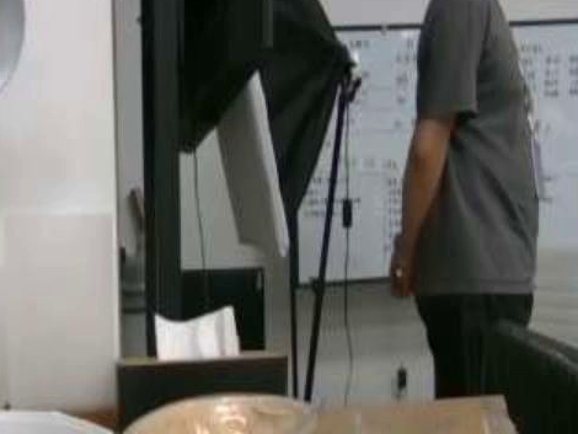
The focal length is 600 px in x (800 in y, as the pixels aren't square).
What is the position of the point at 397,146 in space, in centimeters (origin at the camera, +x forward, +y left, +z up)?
(290.4, -47.8, 22.8)

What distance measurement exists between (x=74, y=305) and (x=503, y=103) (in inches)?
44.29

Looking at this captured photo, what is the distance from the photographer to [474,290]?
1479mm

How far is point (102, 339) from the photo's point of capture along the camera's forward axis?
2.552ft

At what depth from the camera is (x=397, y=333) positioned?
3186 mm

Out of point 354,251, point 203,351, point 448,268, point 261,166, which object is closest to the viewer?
point 203,351

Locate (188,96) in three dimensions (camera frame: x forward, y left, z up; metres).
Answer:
(1.052, 0.177, 0.156)

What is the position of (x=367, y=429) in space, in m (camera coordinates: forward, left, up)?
(0.795, -0.100, -0.211)

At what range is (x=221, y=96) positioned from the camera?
1.023m

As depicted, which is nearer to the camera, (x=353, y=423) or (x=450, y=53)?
(x=353, y=423)

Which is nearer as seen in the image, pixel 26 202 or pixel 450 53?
pixel 26 202

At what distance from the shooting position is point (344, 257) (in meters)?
2.832

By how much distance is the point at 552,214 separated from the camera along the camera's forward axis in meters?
3.077

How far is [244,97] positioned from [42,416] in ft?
3.253

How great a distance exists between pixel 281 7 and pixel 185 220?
141.6 cm

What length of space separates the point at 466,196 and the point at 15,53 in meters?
1.149

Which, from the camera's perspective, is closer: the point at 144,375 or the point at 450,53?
the point at 144,375

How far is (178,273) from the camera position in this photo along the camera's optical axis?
977 mm

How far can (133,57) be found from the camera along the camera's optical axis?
272.8 centimetres

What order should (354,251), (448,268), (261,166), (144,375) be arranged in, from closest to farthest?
(144,375), (261,166), (448,268), (354,251)

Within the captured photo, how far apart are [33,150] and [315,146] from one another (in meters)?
0.853

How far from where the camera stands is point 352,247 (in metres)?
2.843

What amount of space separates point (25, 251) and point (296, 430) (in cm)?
41.4
